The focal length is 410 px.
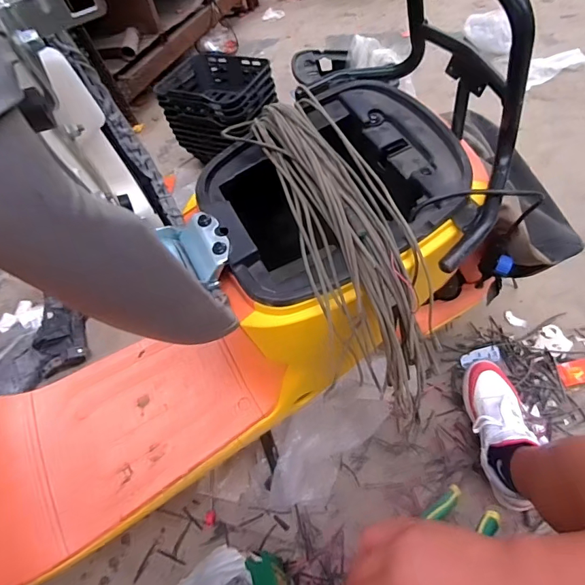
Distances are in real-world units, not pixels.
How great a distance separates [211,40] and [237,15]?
1.384ft

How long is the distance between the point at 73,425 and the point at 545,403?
2.982 ft

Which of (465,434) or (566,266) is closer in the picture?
(465,434)

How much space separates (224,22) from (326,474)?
2.29m

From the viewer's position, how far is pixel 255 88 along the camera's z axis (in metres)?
1.29

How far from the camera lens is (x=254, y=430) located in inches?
27.67

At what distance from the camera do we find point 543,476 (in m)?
0.50

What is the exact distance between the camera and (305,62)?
1179 millimetres

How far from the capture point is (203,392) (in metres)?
0.73

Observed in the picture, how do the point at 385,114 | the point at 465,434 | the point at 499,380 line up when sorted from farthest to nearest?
the point at 465,434, the point at 499,380, the point at 385,114

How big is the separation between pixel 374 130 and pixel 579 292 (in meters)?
0.80

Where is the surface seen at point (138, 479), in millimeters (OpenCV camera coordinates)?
(-237, 293, 706)

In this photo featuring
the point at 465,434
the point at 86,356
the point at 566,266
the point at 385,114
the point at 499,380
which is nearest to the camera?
the point at 385,114

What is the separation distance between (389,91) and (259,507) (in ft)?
2.63

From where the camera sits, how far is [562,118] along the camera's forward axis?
4.353ft

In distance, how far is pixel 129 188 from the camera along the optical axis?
44.2cm

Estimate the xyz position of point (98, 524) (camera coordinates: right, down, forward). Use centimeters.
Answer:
(-28.6, 34.8, 68.8)

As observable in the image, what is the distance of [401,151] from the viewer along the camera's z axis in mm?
484

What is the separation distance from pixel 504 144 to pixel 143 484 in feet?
2.36

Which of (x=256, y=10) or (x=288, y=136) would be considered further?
(x=256, y=10)

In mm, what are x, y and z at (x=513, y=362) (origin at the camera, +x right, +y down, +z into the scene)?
(511, 160, 893)

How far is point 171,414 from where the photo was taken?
2.379 feet
